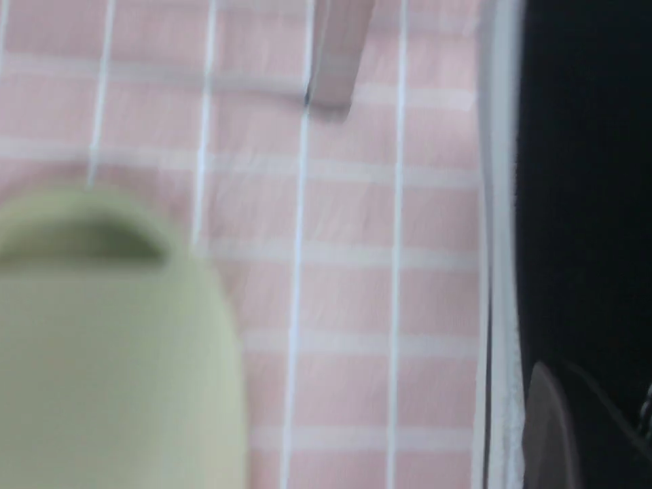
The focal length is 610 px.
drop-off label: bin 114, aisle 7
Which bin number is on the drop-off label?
The drop-off label says bin 114.
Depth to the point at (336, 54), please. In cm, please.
25.1 cm.
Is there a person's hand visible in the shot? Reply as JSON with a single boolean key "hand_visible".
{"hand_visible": false}
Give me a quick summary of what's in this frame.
A blurry close-up of a pink surface with a white grid pattern, with a rounded pale yellow-green object at lower left, a narrow pinkish piece at the top and a dark area along the right.
